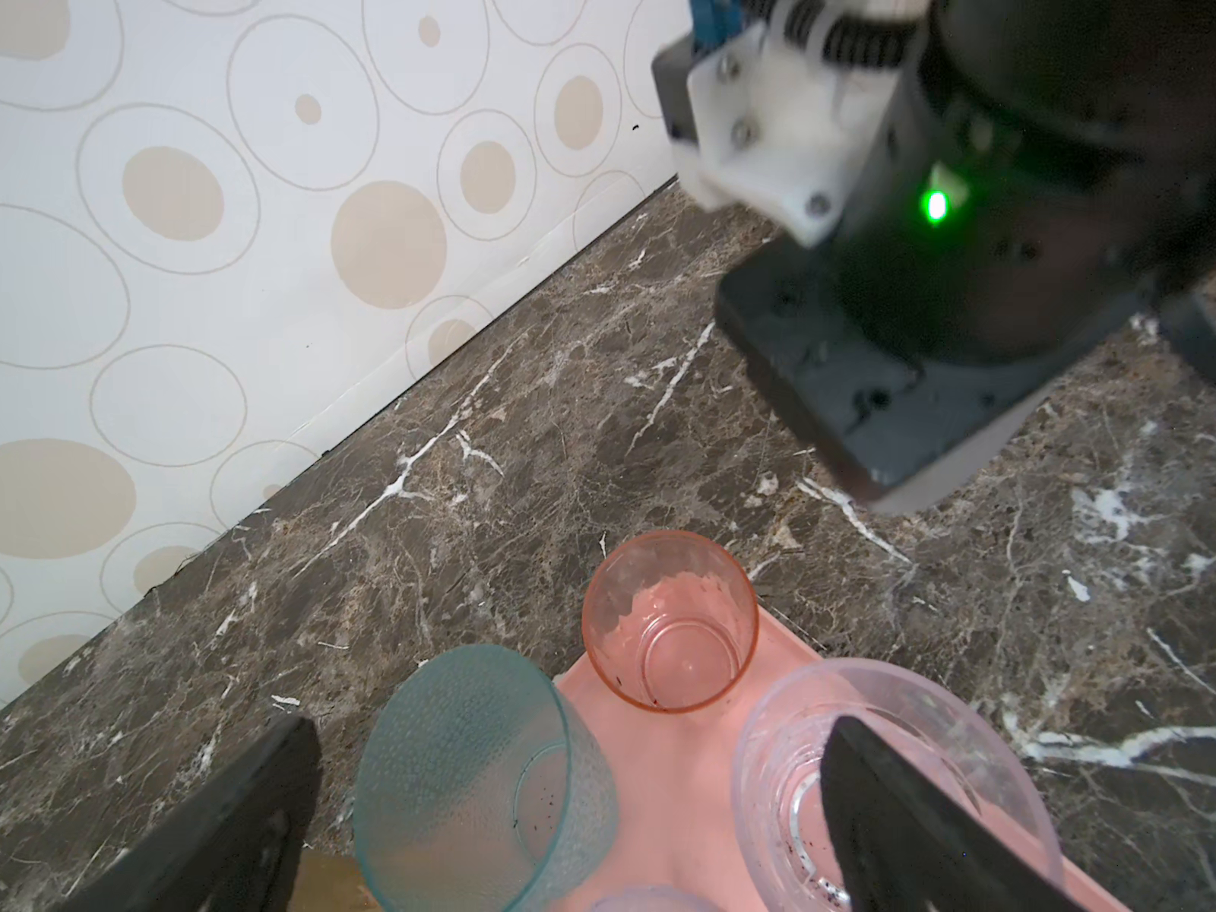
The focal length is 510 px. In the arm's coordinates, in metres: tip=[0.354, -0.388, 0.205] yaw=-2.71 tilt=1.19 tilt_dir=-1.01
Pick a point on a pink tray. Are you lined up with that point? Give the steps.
Pink tray: pixel (669, 755)
Spot straight below the gripper: (692, 851)
Gap right in the picture ≈ -0.004 m
Gap up in the picture ≈ 0.036 m
Picture right, in the arm's axes = (cos(yaw), sin(yaw)) = (cos(-2.71), sin(-2.71)) = (-0.908, -0.418)
Picture up, in the arm's axes = (-sin(yaw), cos(yaw)) = (0.418, -0.908)
Move = gap right × picture right + gap up × picture up = -0.004 × (-0.908, -0.418) + 0.036 × (0.418, -0.908) = (0.019, -0.031) m
Target = tip + move = (0.354, -0.388) + (0.019, -0.031) = (0.373, -0.419) m
Length of the move = √(0.019² + (-0.031)²) = 0.036 m
Lined up (within 0.02 m)? 0.036 ≥ 0.02, so no
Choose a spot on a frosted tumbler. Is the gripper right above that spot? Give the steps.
Frosted tumbler: pixel (669, 619)
Spot straight below the gripper: (692, 851)
Gap right in the picture ≈ 0.005 m, after correcting for the viewing angle (in raw pixels, the point is left of the landing spot)
Gap up in the picture ≈ 0.099 m
Picture right, in the arm's axes = (cos(yaw), sin(yaw)) = (cos(-2.71), sin(-2.71)) = (-0.908, -0.418)
Picture up, in the arm's axes = (-sin(yaw), cos(yaw)) = (0.418, -0.908)
Move = gap right × picture right + gap up × picture up = 0.005 × (-0.908, -0.418) + 0.099 × (0.418, -0.908) = (0.037, -0.092) m
Target = tip + move = (0.354, -0.388) + (0.037, -0.092) = (0.391, -0.480) m
Length of the move = √(0.037² + (-0.092)²) = 0.099 m
Lined up (within 0.02 m)? 0.099 ≥ 0.02, so no
